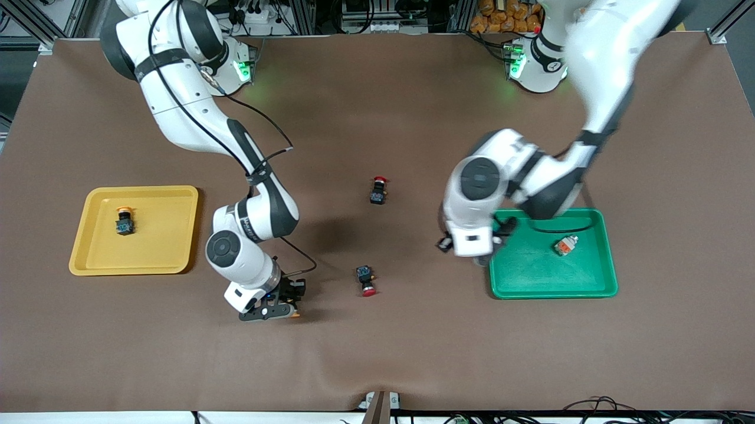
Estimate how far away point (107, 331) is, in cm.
102.4
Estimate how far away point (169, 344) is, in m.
1.013
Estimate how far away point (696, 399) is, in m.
0.940
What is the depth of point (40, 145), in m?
1.223
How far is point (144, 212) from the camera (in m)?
1.138
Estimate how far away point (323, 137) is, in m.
1.224
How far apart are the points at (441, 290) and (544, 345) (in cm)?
29.3
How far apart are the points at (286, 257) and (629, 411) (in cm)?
95.4
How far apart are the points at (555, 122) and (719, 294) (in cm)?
64.6
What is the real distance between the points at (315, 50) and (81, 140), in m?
0.813
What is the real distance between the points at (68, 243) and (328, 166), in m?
0.775
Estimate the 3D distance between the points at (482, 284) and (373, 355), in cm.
35.0
